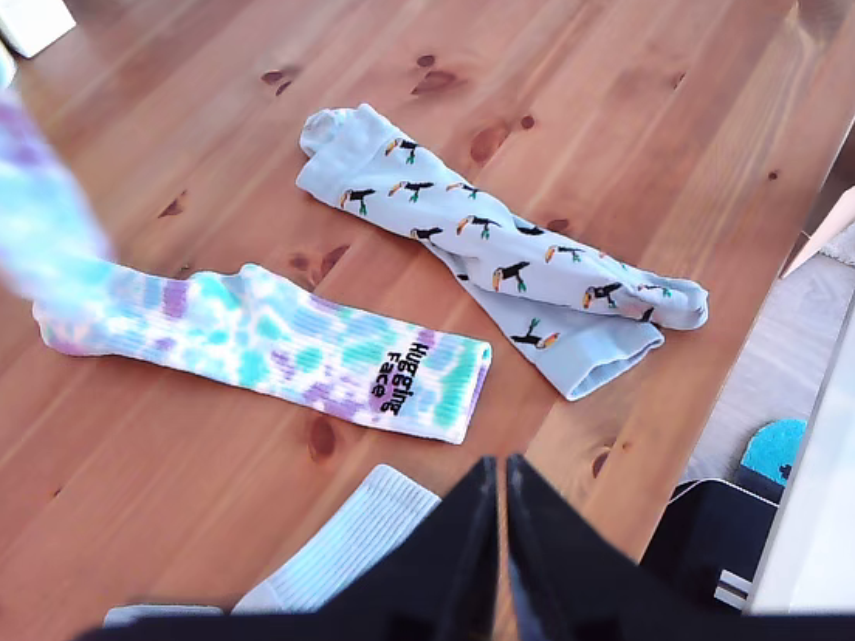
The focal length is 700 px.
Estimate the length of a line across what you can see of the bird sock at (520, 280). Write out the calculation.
True size ≈ 28.0 cm
Edges: (305, 164), (648, 350)
Size in pixels = √((648 − 305)² + (350 − 164)²) = 390 px
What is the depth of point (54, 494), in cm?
42.8
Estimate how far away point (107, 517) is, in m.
0.420
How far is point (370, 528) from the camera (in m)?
0.388
